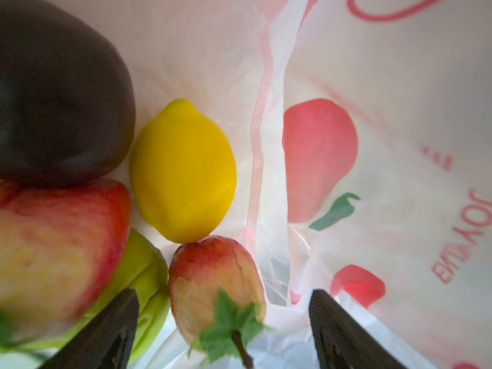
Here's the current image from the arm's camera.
**When the yellow fruit at x=179, y=131 is spotted after the dark purple fruit at x=31, y=90 during a straight side-to-side glance across the photo, toward which side, right or left, is the glance moving?**
right

**Is the dark purple fruit at x=31, y=90 neither right of the centre nor in the exact middle of the photo?**
yes

**A robot reported the yellow fruit at x=179, y=131 as the less distant object compared with the dark purple fruit at x=31, y=90. Was that report accurate?**
no

